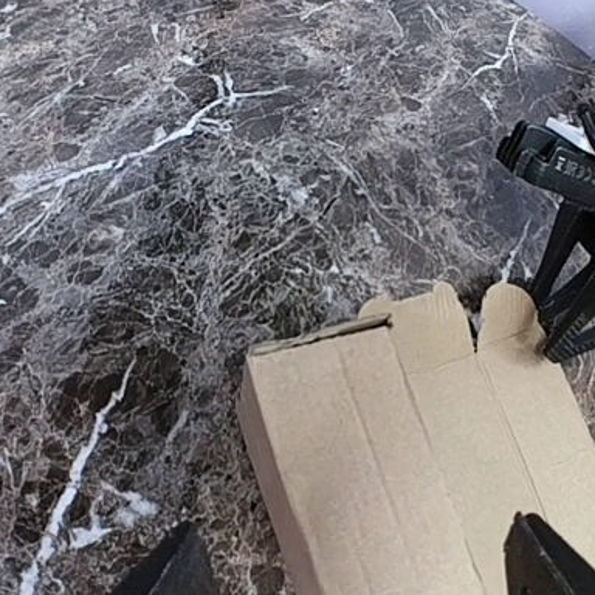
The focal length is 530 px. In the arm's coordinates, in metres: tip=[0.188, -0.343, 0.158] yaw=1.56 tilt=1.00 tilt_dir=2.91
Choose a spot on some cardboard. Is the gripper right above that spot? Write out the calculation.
Cardboard: at (400, 437)
Going straight down, the gripper lands at: (255, 552)
Offset right in the image: about 0.036 m
Offset up in the image: about 0.038 m
Image right, in the arm's axes = (cos(yaw), sin(yaw)) = (cos(1.56), sin(1.56)) = (0.011, 1.000)
Image up, in the arm's axes = (-sin(yaw), cos(yaw)) = (-1.000, 0.011)
Move = offset right * image right + offset up * image up = 0.036 * (0.011, 1.000) + 0.038 * (-1.000, 0.011) = (-0.038, 0.036) m
Goal = tip + move = (0.188, -0.343) + (-0.038, 0.036) = (0.150, -0.307) m
Length of the move = sqrt((-0.038)^2 + 0.036^2) = 0.052 m
Lined up (within 0.02 m)? 0.052 >= 0.02, so no
